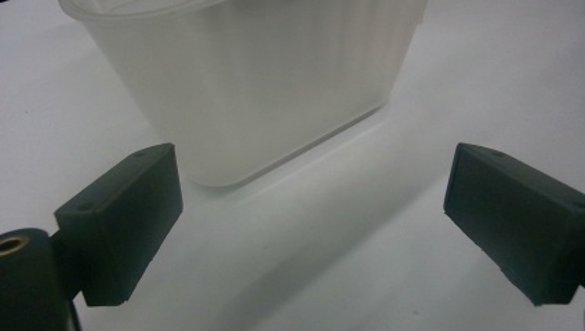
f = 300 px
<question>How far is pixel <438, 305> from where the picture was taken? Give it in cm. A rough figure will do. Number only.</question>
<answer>11</answer>
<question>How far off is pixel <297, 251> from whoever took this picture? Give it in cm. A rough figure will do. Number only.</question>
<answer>13</answer>
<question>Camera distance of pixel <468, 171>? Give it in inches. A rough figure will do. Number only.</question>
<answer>3</answer>
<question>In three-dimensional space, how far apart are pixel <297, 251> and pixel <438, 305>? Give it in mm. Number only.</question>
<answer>59</answer>
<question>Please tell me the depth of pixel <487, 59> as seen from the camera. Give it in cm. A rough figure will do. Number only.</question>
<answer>22</answer>
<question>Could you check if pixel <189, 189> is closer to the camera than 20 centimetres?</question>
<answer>Yes</answer>
